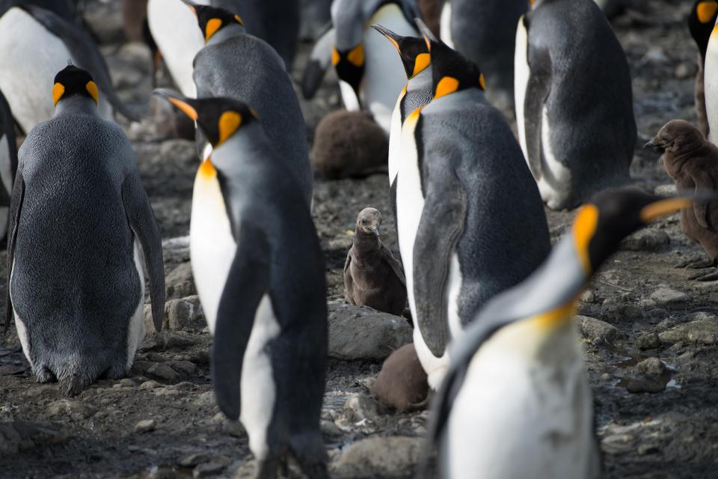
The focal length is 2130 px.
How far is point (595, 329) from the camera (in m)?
9.04
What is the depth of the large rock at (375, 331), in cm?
894.5
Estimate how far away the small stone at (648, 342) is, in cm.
875.8
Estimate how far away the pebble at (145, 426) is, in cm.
781.6
